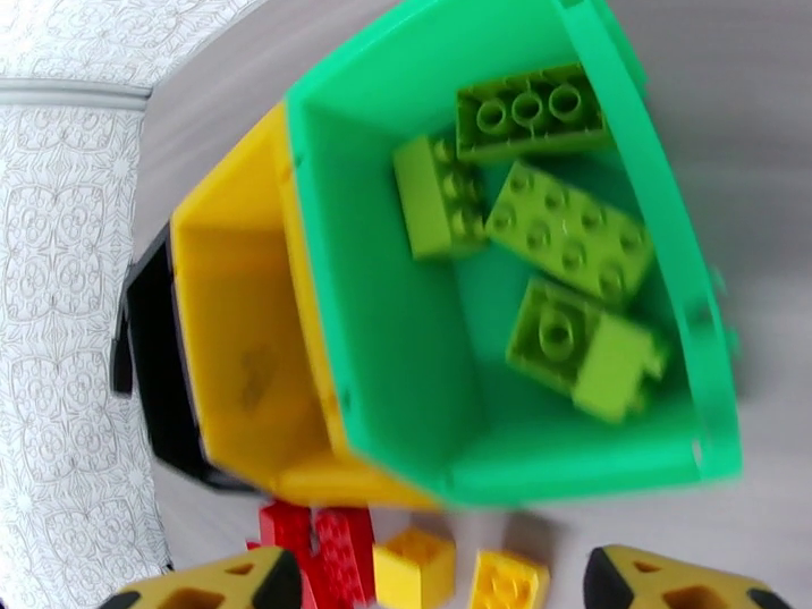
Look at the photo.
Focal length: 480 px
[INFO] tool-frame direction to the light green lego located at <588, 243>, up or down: up
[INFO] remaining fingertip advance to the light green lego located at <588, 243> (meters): 0.101
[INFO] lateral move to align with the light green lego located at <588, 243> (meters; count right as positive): 0.046
